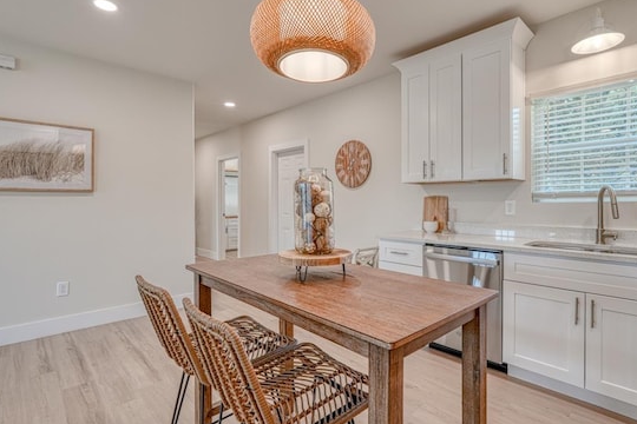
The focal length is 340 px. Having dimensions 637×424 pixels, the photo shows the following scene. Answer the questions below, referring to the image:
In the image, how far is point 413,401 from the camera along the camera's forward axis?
2089 mm

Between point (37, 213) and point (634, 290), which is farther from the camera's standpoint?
point (37, 213)

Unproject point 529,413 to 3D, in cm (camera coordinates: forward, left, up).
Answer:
(193, -121, -116)

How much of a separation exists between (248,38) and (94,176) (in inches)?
77.6

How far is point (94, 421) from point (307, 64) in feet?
7.29

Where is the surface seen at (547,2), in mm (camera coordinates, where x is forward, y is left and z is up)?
(2285, -1598, 1457)

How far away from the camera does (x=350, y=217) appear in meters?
4.09

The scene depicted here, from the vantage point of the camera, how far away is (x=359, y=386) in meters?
1.25

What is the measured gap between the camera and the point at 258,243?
5543mm

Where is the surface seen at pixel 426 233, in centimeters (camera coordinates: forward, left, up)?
(307, -99, -20)

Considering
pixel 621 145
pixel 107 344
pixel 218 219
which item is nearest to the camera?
pixel 621 145

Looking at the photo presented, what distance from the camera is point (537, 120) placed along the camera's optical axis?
2593 mm

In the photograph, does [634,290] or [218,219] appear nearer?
[634,290]

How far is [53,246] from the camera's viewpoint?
3185 millimetres

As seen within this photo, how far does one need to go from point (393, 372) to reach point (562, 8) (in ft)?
9.34

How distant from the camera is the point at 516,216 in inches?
107

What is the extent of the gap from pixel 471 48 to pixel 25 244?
160 inches

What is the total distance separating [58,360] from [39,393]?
0.49 meters

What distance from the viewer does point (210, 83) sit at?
394 cm

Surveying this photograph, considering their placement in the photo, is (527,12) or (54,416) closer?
(54,416)

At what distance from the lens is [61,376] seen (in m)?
2.46

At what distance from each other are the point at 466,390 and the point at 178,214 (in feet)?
11.3

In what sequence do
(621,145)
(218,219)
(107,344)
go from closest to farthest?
(621,145) < (107,344) < (218,219)
